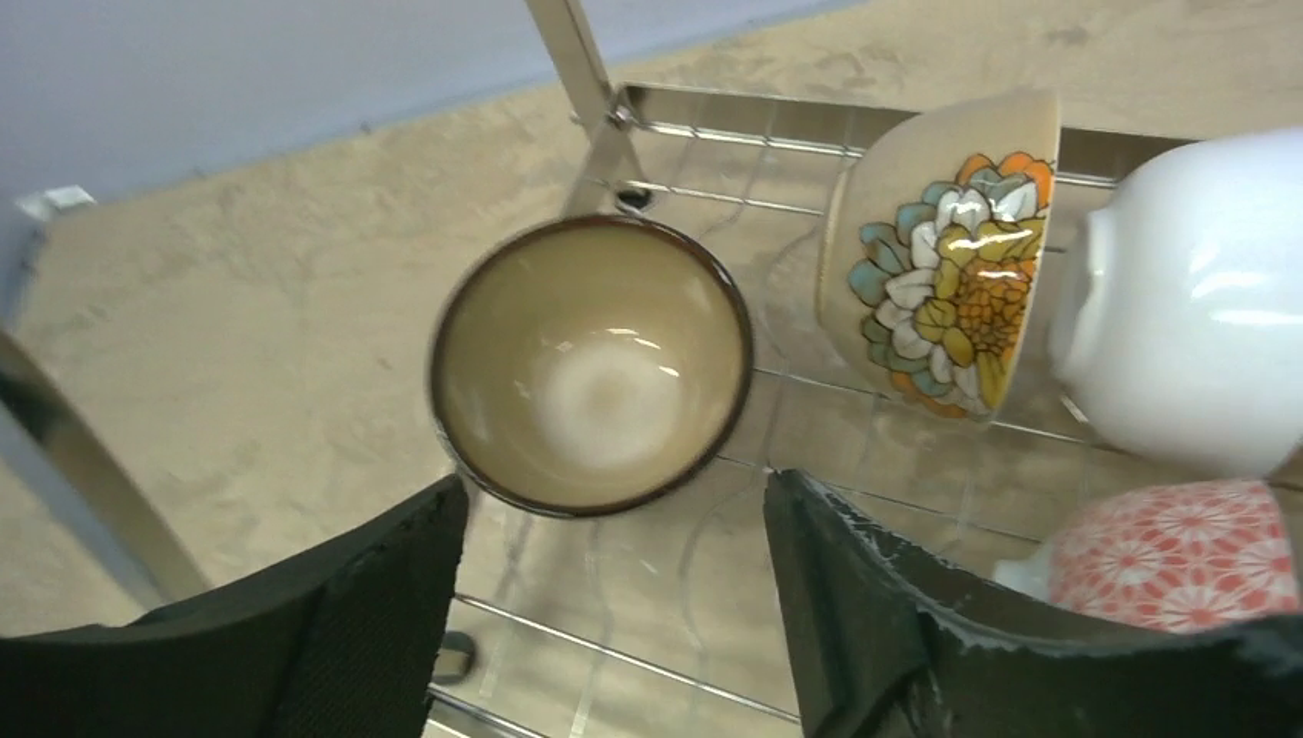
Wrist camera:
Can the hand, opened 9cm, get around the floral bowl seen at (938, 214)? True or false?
true

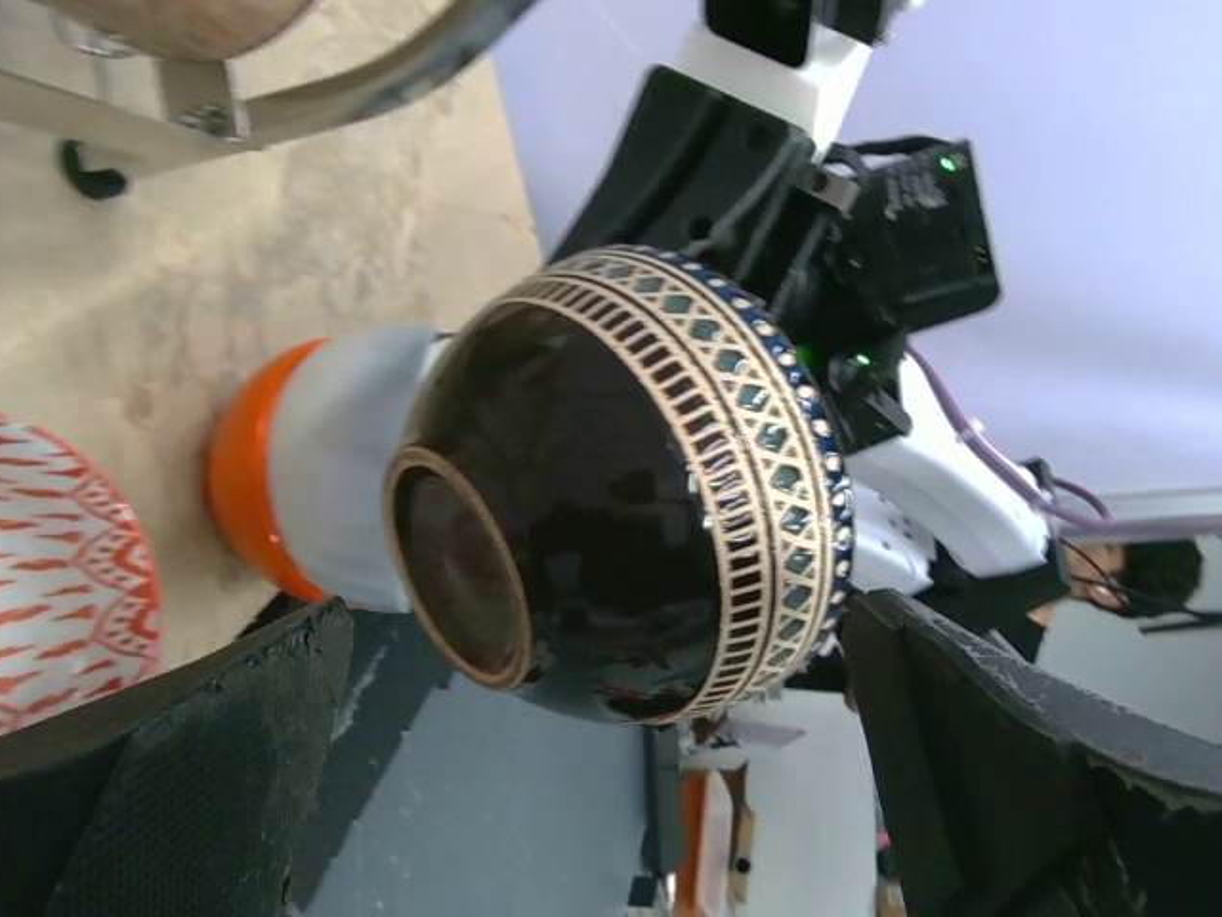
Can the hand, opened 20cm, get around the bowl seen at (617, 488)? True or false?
true

